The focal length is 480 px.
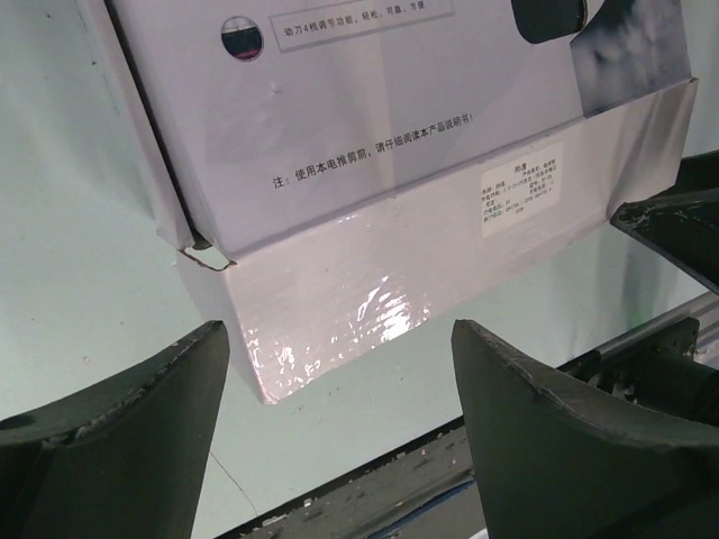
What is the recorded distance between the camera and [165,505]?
0.094 metres

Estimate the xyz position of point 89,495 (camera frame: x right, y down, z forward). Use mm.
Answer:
(-38, 32, 66)

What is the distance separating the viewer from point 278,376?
0.170 metres

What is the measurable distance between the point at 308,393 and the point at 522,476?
0.218m

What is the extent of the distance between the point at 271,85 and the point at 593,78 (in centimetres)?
15.4

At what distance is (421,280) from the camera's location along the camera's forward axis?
7.58 inches

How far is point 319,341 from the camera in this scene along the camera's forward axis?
175 millimetres

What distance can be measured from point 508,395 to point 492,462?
0.021 metres

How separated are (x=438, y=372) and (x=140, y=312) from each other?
8.38 inches

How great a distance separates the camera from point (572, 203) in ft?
0.747

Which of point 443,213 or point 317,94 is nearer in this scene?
point 317,94

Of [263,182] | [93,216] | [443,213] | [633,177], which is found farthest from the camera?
[633,177]

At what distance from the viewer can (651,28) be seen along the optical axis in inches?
9.35

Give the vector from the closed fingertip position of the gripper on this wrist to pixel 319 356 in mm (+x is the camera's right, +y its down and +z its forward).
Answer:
(-9, 13, 28)

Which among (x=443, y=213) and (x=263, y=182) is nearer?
(x=263, y=182)

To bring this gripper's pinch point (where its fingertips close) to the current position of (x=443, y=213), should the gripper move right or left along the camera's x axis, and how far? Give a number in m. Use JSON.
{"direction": "right", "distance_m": 0.038}

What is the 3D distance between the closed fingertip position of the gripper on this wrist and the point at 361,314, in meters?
0.034

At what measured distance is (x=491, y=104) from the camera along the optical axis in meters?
0.192

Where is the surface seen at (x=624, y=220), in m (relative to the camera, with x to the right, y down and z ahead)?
(0.136, -0.025, 0.252)

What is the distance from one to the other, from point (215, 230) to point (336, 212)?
0.041 m

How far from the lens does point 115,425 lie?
0.242 feet

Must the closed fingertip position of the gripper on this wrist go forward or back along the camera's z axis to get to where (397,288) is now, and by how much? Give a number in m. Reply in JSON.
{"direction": "forward", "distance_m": 0.038}

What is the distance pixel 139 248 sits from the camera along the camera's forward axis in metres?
0.225

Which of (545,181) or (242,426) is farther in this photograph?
(242,426)

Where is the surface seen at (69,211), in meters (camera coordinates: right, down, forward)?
(-0.127, -0.025, 0.205)

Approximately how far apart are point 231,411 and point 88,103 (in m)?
0.173

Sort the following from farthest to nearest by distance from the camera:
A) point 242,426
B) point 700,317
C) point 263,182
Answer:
1. point 700,317
2. point 242,426
3. point 263,182
